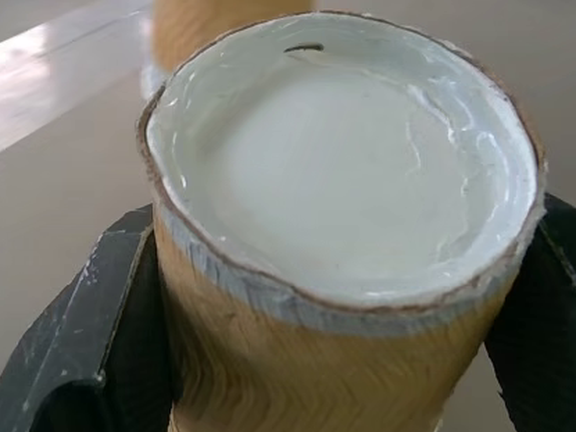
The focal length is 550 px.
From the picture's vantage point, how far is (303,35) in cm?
8.9

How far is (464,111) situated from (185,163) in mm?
43

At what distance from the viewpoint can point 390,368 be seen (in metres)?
0.066

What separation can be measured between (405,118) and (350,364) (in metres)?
0.039

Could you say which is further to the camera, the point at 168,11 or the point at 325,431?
the point at 168,11

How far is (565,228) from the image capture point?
0.246 ft

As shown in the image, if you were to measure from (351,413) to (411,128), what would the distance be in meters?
0.041

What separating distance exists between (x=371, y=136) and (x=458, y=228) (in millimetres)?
19

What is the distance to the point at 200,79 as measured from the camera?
0.264ft

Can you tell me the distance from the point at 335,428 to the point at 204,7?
157 mm

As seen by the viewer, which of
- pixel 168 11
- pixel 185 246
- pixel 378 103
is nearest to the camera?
pixel 185 246

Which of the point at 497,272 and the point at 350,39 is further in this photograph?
the point at 350,39

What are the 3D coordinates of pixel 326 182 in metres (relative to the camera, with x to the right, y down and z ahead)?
(0.005, -0.005, 0.075)

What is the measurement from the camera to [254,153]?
0.077m

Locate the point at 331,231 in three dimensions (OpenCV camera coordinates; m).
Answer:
(0.005, 0.002, 0.070)

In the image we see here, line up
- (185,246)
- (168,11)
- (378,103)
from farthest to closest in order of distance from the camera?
(168,11) > (378,103) > (185,246)

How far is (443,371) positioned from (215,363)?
2.9 centimetres

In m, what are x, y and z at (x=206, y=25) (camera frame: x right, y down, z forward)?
(-0.029, -0.068, 0.192)

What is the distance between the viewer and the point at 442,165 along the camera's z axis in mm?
78

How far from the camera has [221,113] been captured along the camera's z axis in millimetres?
80

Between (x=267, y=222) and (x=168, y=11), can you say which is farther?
(x=168, y=11)

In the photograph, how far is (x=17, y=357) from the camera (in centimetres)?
6.1

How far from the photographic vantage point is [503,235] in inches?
2.70
